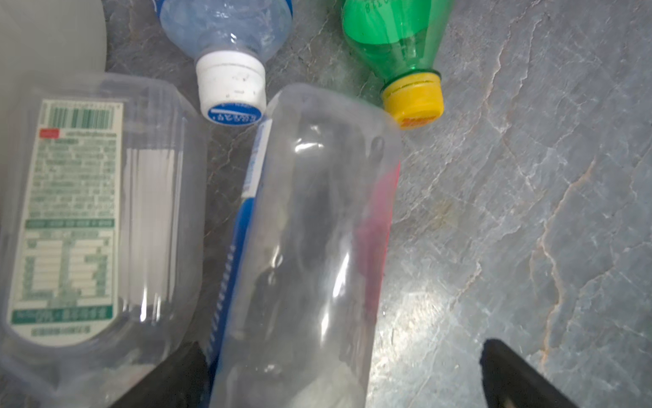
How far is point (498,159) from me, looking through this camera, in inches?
approx. 7.5 inches

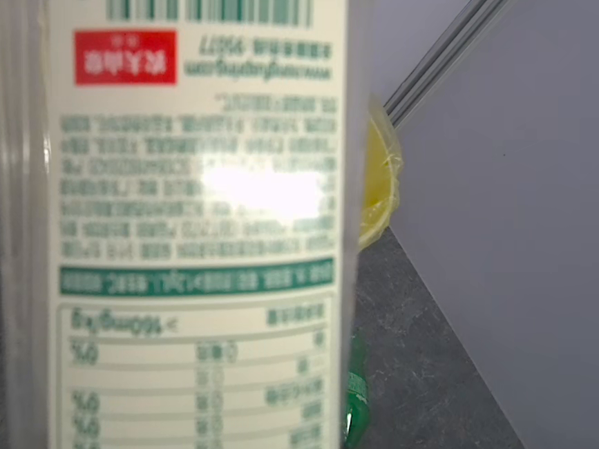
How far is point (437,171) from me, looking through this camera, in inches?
approx. 34.7 inches

